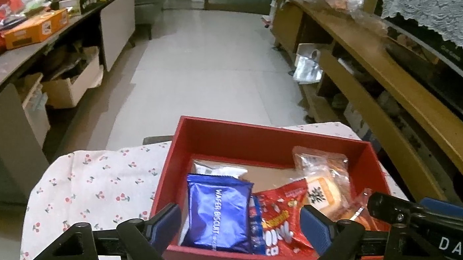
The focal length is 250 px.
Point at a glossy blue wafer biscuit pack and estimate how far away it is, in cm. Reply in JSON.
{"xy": [218, 217], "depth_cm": 26.1}
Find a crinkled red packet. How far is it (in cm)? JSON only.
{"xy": [279, 220], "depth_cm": 26.6}
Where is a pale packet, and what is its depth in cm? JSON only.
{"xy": [216, 169], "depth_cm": 33.0}
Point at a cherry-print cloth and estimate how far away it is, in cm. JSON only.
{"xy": [87, 187], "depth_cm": 29.2}
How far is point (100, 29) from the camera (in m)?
0.730
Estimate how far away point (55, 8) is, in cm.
52.5
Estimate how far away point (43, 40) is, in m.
0.388
